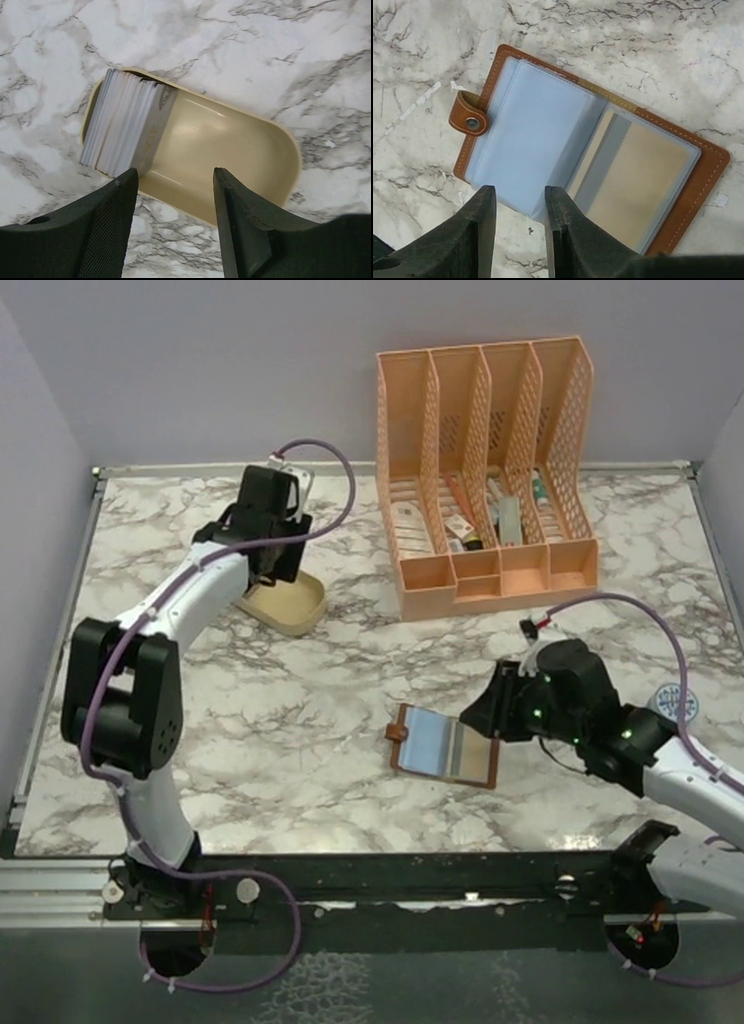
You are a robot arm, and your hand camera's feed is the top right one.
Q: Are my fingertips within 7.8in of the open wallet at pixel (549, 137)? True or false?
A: true
